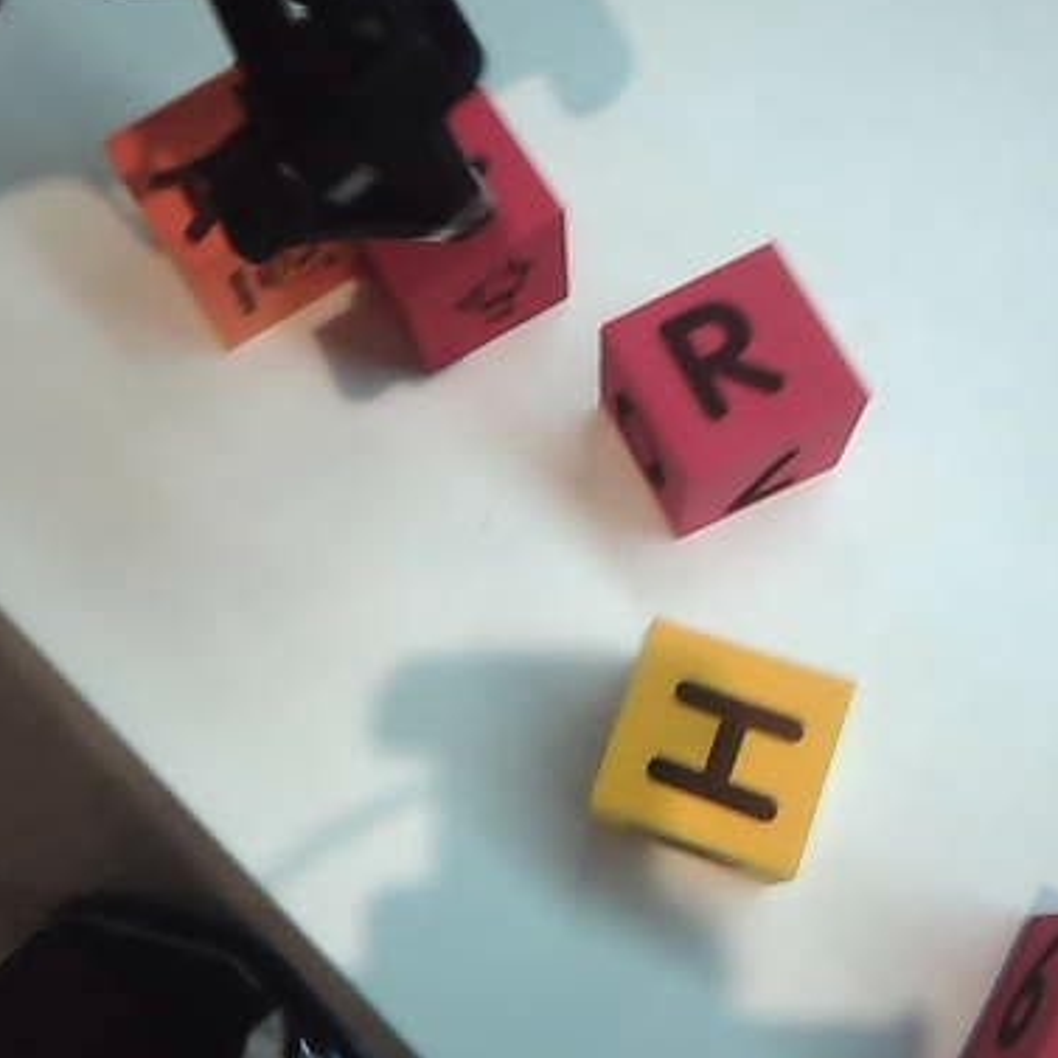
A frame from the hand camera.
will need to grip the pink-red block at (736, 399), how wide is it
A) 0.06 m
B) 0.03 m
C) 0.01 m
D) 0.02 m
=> A) 0.06 m
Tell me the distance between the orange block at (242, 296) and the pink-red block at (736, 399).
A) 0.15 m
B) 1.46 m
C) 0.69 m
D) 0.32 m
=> A) 0.15 m
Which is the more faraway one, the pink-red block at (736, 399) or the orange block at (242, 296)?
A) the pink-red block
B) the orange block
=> B) the orange block
